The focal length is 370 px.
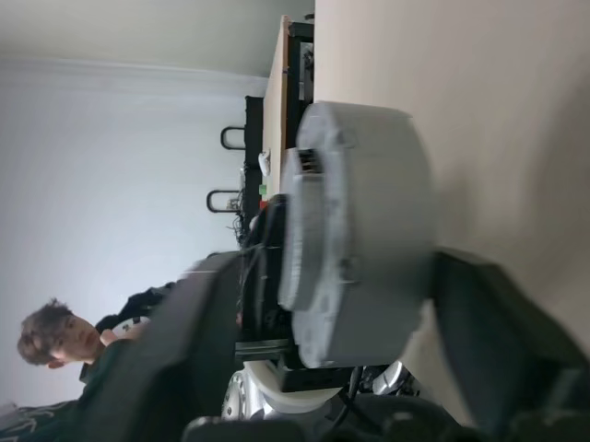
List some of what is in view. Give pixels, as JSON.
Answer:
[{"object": "person", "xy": [55, 335]}]

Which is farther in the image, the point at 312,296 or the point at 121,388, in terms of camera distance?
the point at 312,296

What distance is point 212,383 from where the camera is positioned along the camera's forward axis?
79mm

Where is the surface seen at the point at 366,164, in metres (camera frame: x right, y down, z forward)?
(0.019, -0.014, 0.092)

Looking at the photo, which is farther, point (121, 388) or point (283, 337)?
point (283, 337)

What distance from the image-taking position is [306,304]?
11.1cm

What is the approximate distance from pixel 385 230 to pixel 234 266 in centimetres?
3.8

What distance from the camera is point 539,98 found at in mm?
145

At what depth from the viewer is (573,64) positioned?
13.2 cm

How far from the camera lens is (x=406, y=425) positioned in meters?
0.05

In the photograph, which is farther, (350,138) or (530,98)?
(530,98)

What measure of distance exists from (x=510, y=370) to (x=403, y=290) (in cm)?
3.0

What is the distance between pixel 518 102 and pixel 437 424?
15.0cm

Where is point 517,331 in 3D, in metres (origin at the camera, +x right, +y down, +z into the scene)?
(0.044, 0.021, 0.069)

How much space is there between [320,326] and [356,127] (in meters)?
0.06

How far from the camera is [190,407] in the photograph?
0.07 meters

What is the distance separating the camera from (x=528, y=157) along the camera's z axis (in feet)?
0.49

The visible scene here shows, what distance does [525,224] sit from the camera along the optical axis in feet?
0.50
